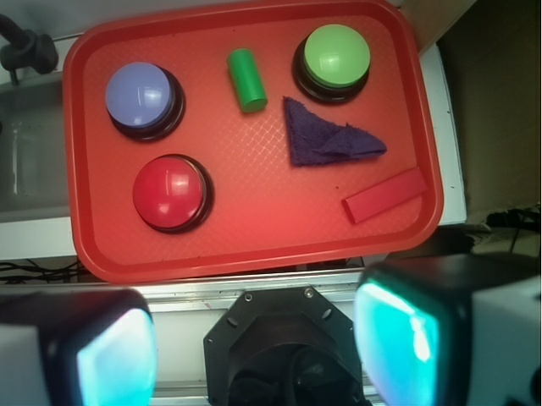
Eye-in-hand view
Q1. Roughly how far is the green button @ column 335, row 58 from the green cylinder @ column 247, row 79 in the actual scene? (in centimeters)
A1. 9.9 centimeters

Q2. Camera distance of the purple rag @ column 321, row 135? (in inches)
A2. 12.1 inches

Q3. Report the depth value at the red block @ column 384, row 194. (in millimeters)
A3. 302 millimeters

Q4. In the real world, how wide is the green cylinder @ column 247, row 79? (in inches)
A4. 1.3 inches

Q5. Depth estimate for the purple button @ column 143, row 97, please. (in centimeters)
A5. 29.3 centimeters

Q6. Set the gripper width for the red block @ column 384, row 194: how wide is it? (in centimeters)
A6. 3.0 centimeters

